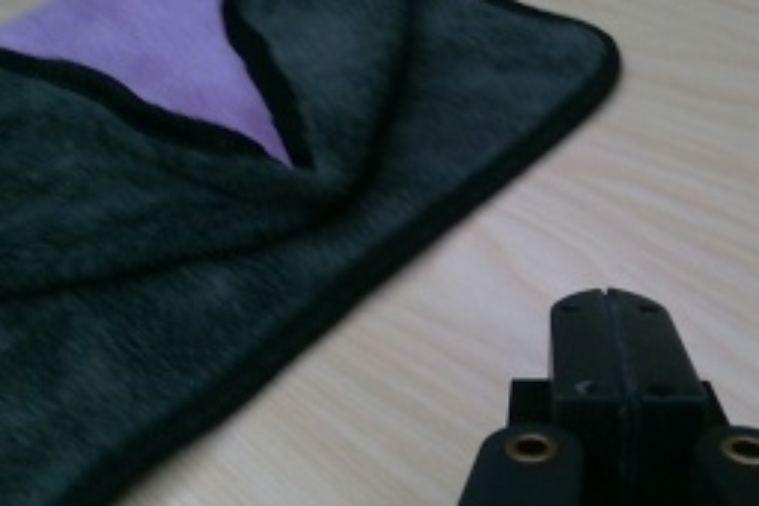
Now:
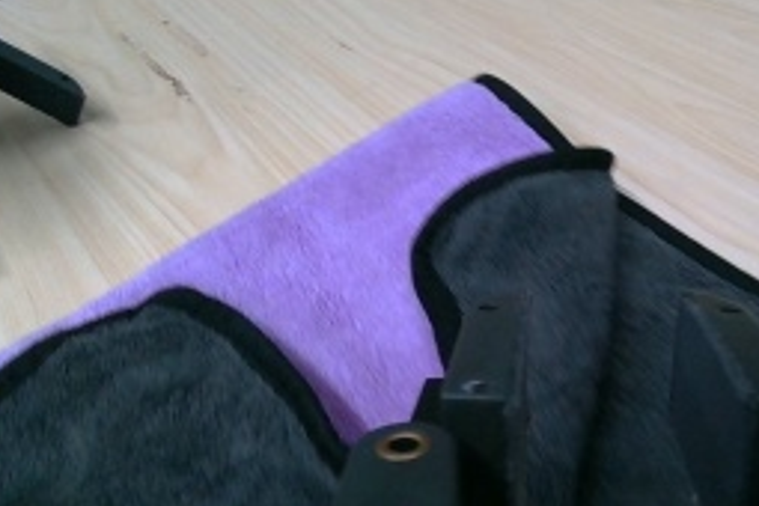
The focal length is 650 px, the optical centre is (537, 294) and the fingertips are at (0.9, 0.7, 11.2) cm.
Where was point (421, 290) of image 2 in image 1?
[233, 38]
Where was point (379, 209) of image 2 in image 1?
out of view
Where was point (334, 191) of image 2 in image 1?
out of view
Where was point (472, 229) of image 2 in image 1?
out of view
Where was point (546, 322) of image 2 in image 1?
[341, 34]
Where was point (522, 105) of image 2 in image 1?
out of view
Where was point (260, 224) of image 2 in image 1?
[72, 7]
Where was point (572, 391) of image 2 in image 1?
[363, 72]
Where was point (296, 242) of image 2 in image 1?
[110, 19]
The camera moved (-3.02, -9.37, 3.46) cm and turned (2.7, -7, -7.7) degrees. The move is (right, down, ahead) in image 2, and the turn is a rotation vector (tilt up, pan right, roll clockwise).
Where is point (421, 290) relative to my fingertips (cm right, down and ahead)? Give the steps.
Same point in image 1: (233, 38)
Lens distortion: small
With the camera's turn undone = (233, 38) rotated by (-2.7, 7, 7.7) degrees = (361, 52)
Shift in y = 52 − 290 = -238 px
Pixels from centre = 52 − 294 = -242 px
Depth = (focal length × move down − pixels from centre × move ahead) / shift = (650 × (-9.37) − (-242) × 3.46) / (-238) = (-6090.5 − (-837.32)) / (-238) = -5253.18 / (-238) = 22.1 cm
Right of the camera = (x − centre x) × depth / focal length = (421 − 537) × 22.1 / 650 = -3.9 cm
Down from the camera = (y − centre y) × depth / focal length = (290 − 294) × 22.1 / 650 = -0.1 cm
Offset = (right, down, depth) − fingertips = (-3.9, -0.1, 22.1) − (0.9, 0.7, 11.2) = (-4.8, -0.8, 10.9) cm
Would the fingertips close on that exact spot? no
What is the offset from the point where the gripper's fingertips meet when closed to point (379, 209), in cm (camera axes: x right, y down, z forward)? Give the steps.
Same point in image 1: out of view, so can't triangulate
Estimated depth ≈ 24.2 cm
Right of the camera = (x − centre x) × depth / focal length = (379 − 537) × 24.2 / 650 = -5.9 cm
Down from the camera = (y − centre y) × depth / focal length = (209 − 294) × 24.2 / 650 = -3.2 cm
Offset = (right, down, depth) − fingertips = (-5.9, -3.2, 24.2) − (0.9, 0.7, 11.2) = (-6.8, -3.9, 13.0) cm
Would the fingertips close on that exact spot? no
